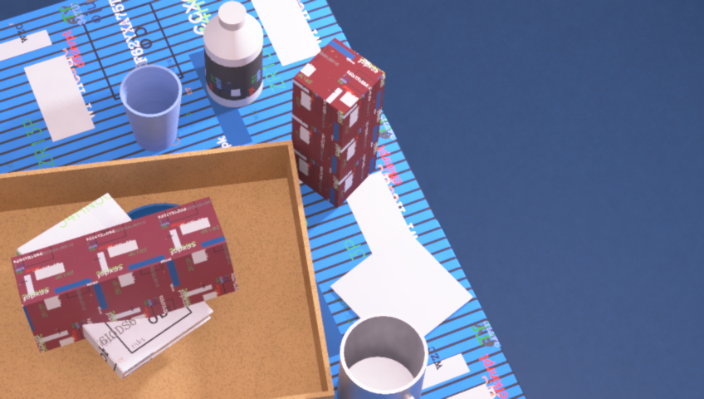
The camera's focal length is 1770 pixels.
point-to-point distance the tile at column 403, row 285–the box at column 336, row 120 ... 0.21 metres
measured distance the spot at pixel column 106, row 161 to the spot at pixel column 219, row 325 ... 0.21 metres
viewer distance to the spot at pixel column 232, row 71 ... 1.95 metres
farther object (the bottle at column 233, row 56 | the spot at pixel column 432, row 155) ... the spot at pixel column 432, row 155
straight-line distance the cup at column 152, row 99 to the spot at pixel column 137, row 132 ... 0.05 metres
